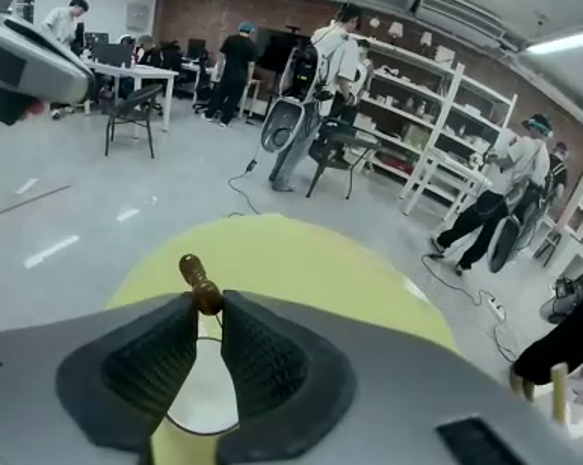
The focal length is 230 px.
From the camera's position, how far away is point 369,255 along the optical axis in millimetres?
550

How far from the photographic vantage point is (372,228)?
7.569ft

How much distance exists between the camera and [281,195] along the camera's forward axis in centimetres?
215.5

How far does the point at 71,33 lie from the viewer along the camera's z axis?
1.24m

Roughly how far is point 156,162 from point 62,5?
432.4cm

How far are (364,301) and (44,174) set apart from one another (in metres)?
2.14

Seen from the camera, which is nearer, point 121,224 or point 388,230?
point 121,224

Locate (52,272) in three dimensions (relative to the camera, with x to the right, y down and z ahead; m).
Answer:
(-1.120, 0.280, 0.738)

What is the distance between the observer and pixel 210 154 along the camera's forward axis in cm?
229.3

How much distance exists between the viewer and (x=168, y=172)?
1.74 m

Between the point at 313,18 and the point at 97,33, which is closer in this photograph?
the point at 97,33

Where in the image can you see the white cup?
[204, 396]

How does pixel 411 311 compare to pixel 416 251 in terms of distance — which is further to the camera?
pixel 416 251

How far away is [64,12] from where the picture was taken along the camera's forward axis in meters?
0.97

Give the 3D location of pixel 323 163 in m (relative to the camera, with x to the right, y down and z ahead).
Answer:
(0.324, -0.629, 2.147)

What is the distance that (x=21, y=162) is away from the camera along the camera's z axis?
97.7 cm

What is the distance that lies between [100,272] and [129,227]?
375mm

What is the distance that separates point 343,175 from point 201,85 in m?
3.22
